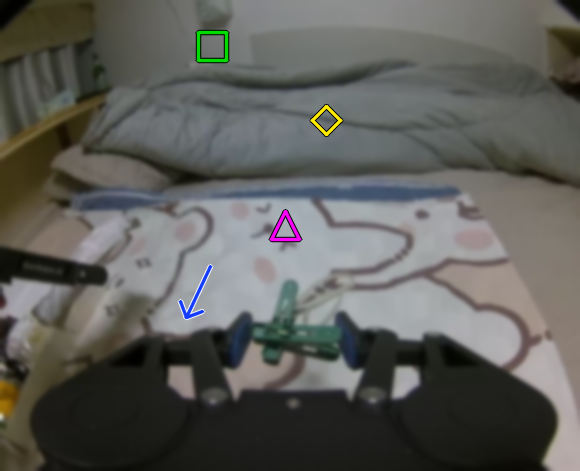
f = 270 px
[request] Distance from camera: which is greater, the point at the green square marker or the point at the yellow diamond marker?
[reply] point at the green square marker
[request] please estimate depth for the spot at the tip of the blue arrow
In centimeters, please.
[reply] 30.4
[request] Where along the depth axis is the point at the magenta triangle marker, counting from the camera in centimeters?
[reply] 41.3
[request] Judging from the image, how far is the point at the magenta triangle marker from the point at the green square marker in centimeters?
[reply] 101.5
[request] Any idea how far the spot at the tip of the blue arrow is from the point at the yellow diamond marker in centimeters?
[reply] 52.0
